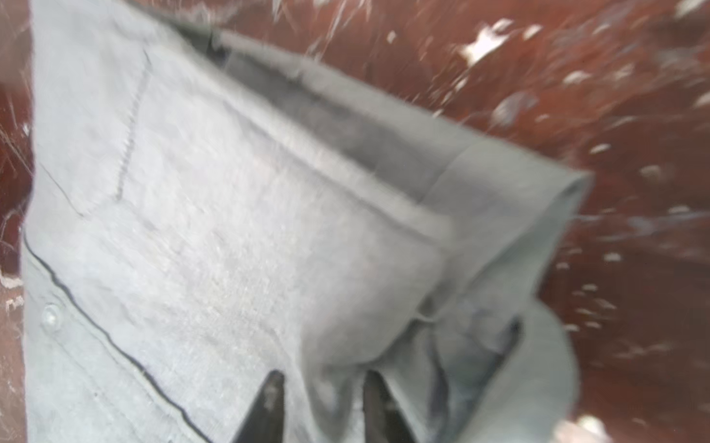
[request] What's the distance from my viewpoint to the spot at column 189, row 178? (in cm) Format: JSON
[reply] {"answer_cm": 11.6}
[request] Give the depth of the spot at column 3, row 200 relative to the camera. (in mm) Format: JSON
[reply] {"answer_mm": 255}
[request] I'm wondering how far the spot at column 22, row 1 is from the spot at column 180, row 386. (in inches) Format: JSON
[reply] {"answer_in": 12.3}
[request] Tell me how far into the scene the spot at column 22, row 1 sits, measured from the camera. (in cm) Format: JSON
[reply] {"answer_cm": 22.3}
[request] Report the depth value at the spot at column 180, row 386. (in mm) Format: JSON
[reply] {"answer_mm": 133}
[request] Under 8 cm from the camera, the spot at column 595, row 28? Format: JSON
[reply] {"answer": false}
